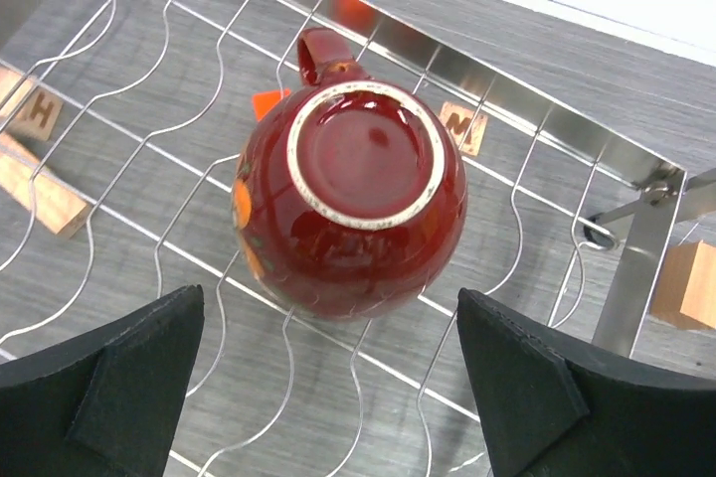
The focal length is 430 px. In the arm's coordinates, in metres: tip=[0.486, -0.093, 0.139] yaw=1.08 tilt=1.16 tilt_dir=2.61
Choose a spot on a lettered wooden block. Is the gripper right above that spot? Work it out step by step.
Lettered wooden block: at (688, 297)
Spot straight below the gripper: (328, 299)
Error right in the image ≈ 0.226 m
Error up in the image ≈ 0.016 m
Image right, in the arm's axes = (cos(yaw), sin(yaw)) = (cos(1.08), sin(1.08)) = (0.471, 0.882)
Image up, in the arm's axes = (-sin(yaw), cos(yaw)) = (-0.882, 0.471)
Move = error right × image right + error up × image up = 0.226 × (0.471, 0.882) + 0.016 × (-0.882, 0.471) = (0.092, 0.207) m
New position = tip + move = (0.486, -0.093) + (0.092, 0.207) = (0.578, 0.114) m
Length of the move = √(0.092² + 0.207²) = 0.227 m
Lined up (within 0.02 m)? 0.227 ≥ 0.02, so no
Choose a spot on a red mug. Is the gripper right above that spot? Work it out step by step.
Red mug: at (349, 194)
Spot straight below the gripper: (328, 299)
Error right in the image ≈ 0.005 m
Error up in the image ≈ 0.032 m
Image right, in the arm's axes = (cos(yaw), sin(yaw)) = (cos(1.08), sin(1.08)) = (0.471, 0.882)
Image up, in the arm's axes = (-sin(yaw), cos(yaw)) = (-0.882, 0.471)
Move = error right × image right + error up × image up = 0.005 × (0.471, 0.882) + 0.032 × (-0.882, 0.471) = (-0.026, 0.019) m
New position = tip + move = (0.486, -0.093) + (-0.026, 0.019) = (0.460, -0.074) m
Length of the move = √((-0.026)² + 0.019²) = 0.032 m
Lined up (within 0.02 m)? 0.032 ≥ 0.02, so no
